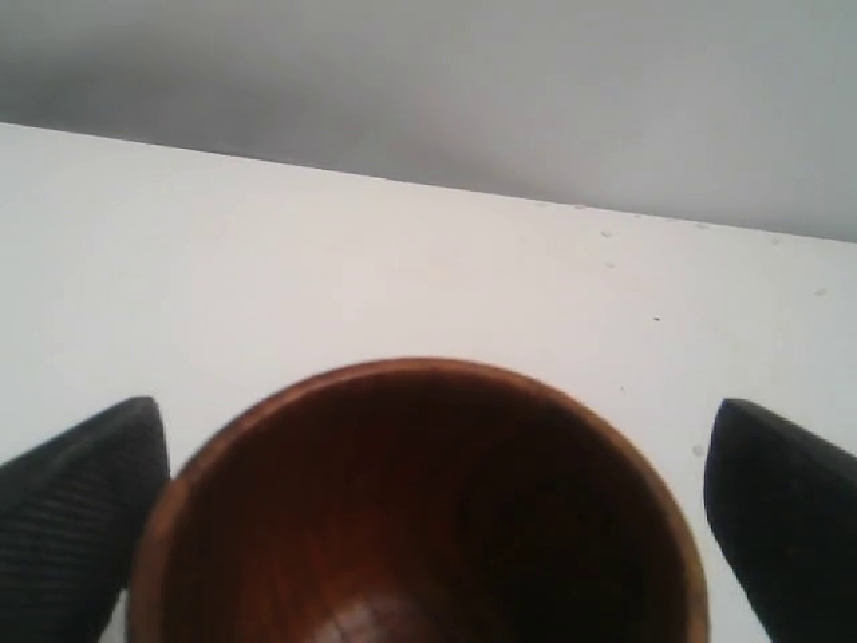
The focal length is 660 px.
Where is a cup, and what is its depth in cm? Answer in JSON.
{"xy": [414, 524], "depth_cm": 11.8}
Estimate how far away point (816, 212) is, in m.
0.318
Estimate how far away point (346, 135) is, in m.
0.378
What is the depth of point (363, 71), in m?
0.353
